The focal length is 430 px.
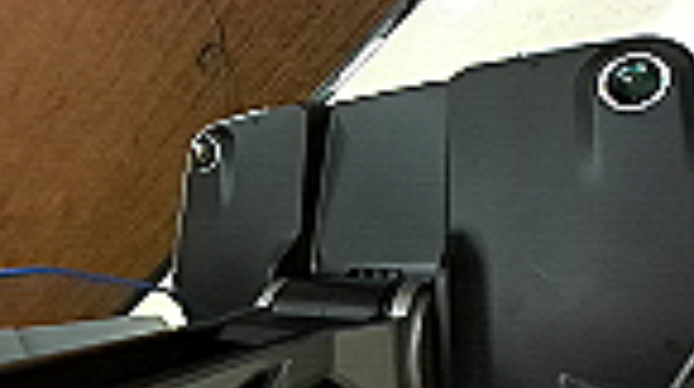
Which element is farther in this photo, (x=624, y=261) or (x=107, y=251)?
(x=107, y=251)

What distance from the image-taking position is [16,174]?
1379 mm

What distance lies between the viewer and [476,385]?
0.38m

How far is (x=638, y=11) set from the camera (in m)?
0.66

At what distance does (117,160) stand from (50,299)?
1.517ft

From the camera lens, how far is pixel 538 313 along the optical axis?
0.38m

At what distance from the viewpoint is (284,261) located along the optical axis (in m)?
0.53

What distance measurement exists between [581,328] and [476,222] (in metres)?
0.13

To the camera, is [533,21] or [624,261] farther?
[533,21]

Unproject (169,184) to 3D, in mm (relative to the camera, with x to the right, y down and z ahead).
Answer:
(-435, -23, 1076)

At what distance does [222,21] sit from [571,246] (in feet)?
3.16

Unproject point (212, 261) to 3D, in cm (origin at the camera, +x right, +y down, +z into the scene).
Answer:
(-18.2, 9.2, 59.4)

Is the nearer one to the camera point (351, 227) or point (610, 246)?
point (610, 246)

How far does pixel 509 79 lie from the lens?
1.464 feet

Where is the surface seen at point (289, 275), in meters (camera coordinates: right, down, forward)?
(-0.070, 0.100, 0.530)

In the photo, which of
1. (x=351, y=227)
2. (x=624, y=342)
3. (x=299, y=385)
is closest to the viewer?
(x=299, y=385)

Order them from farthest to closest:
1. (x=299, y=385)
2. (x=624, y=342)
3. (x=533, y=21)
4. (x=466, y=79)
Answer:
1. (x=533, y=21)
2. (x=466, y=79)
3. (x=624, y=342)
4. (x=299, y=385)

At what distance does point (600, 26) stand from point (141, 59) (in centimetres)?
108.0

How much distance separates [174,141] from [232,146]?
1.728 feet

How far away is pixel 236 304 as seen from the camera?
1.853 feet

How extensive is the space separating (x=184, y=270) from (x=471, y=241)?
395 millimetres

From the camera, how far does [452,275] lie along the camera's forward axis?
405 millimetres

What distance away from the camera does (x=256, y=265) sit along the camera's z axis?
0.56 metres
